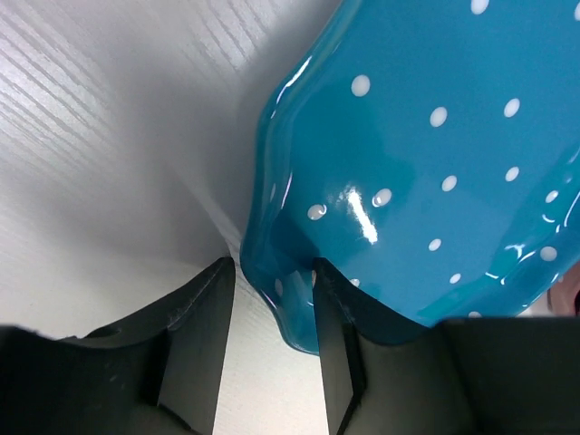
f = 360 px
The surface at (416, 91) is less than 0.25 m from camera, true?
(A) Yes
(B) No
A
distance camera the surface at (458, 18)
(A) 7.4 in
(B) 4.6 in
B
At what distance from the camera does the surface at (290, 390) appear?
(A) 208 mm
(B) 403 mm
A
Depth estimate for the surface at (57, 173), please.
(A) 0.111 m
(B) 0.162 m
A
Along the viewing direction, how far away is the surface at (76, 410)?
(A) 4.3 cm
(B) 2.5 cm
A
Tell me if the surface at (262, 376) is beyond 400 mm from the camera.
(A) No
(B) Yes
A
